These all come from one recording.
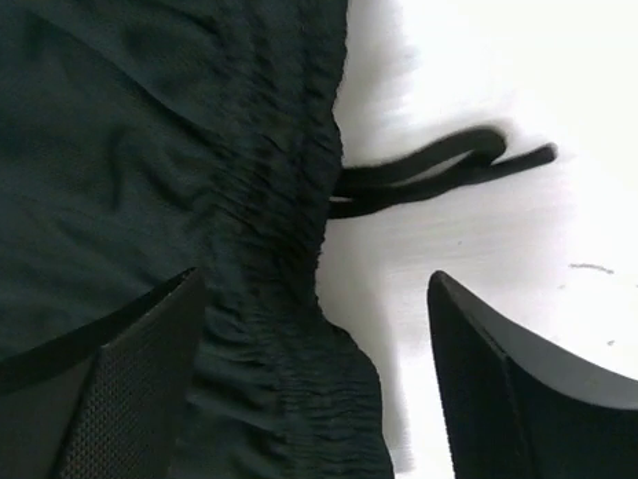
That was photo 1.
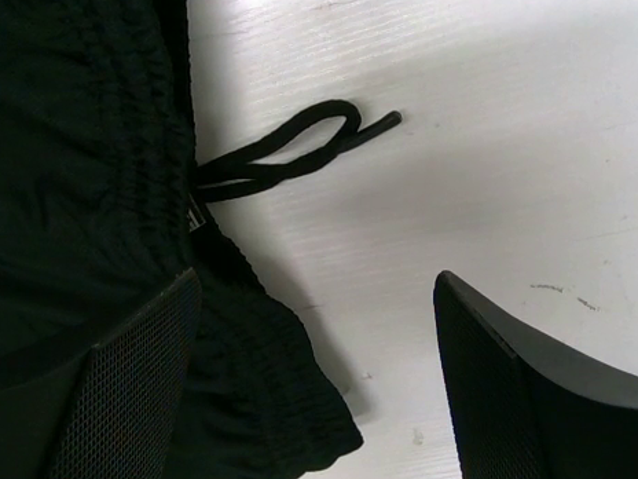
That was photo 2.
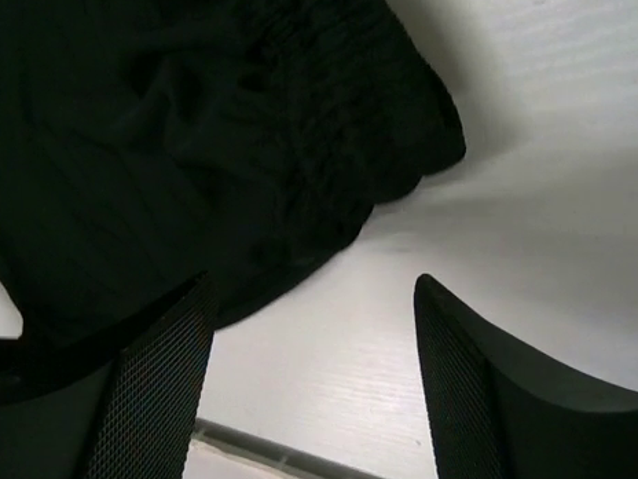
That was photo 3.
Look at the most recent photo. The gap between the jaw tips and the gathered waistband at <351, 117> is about 46 millimetres.
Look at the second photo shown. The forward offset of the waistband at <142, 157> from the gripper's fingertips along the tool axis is 70 millimetres.
